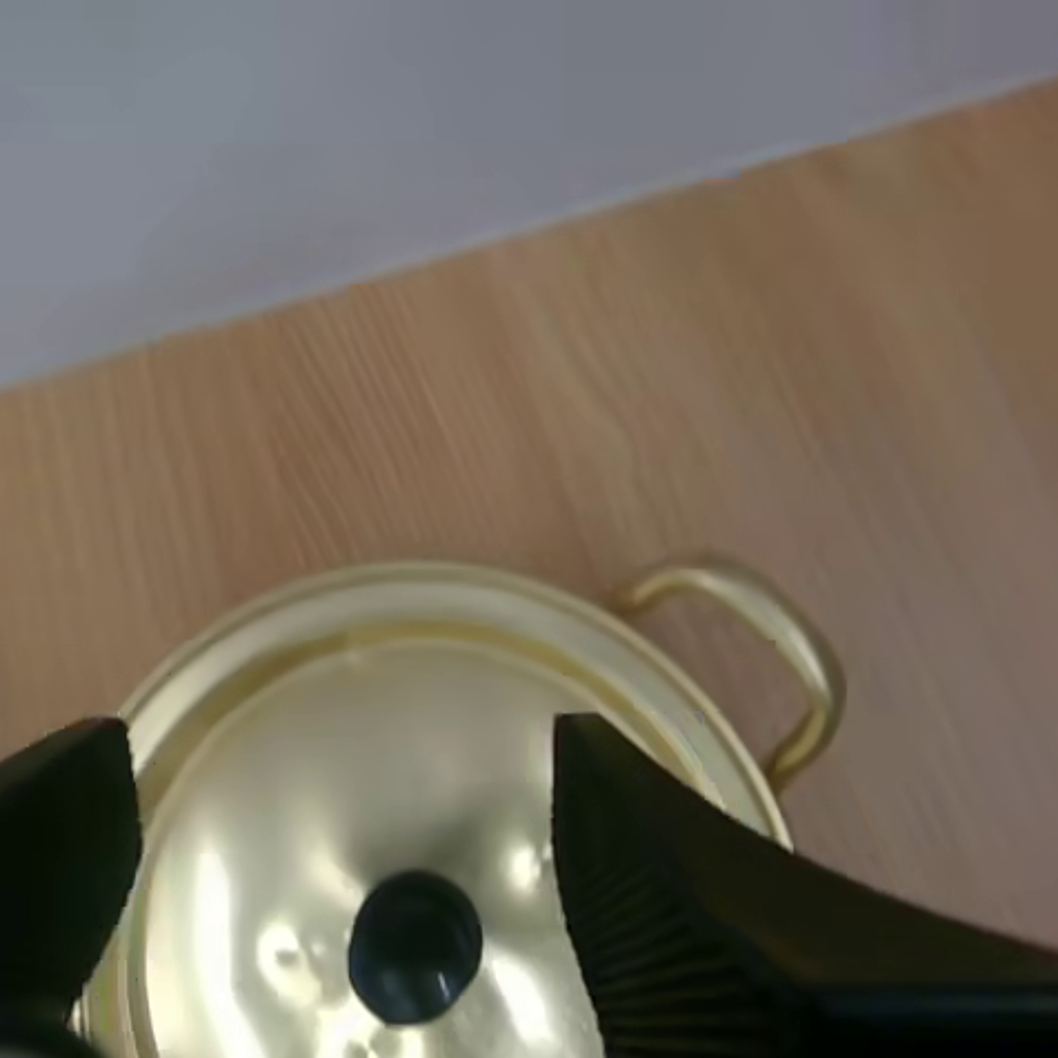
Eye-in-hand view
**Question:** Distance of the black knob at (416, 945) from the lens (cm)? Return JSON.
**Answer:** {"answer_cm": 16.0}

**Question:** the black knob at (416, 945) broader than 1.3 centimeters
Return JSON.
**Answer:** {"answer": true}

